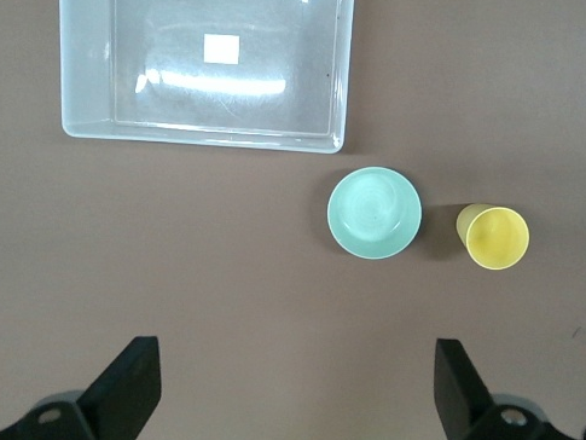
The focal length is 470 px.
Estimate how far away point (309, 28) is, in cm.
60.5
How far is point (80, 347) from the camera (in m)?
0.675
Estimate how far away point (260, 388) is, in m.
0.685
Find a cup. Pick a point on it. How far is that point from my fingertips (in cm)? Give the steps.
Where the fingertips would meet: at (297, 367), depth ~ 16.4 cm
Cup: at (493, 238), depth ~ 62.9 cm
Ahead = object depth - fingertip depth = 62.9 - 16.4 = 46.5 cm
Right of the fingertips ~ 23.5 cm
Down from the fingertips ~ 0.3 cm
Total distance = sqrt(ahead**2 + right**2 + down**2) = sqrt(46.5**2 + 23.5**2 + 0.3**2) = 52.1 cm
